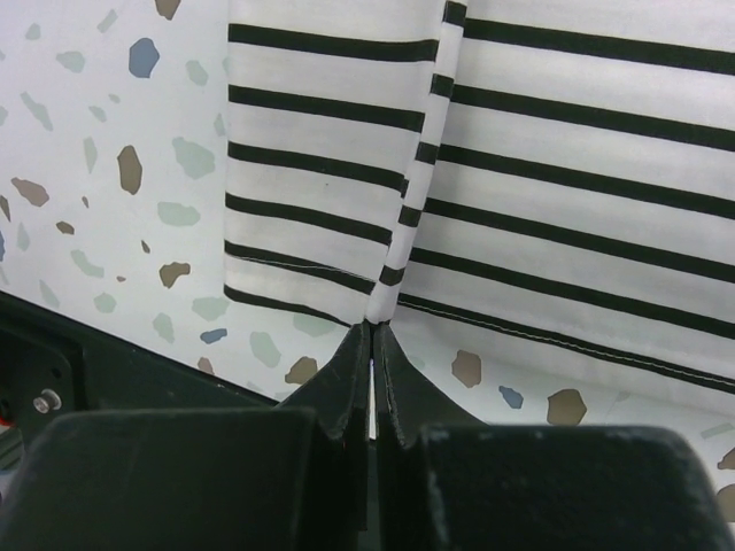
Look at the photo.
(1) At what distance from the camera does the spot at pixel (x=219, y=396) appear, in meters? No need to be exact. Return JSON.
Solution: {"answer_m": 0.22}
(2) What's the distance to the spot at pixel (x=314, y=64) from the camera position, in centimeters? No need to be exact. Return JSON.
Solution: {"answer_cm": 15}
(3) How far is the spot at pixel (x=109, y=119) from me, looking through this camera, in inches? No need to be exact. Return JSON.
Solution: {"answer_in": 7}
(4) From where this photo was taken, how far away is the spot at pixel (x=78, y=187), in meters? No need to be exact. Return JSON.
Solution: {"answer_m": 0.20}
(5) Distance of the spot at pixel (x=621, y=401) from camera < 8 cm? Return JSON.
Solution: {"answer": false}
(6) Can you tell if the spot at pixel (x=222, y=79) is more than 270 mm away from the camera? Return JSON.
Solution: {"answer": false}
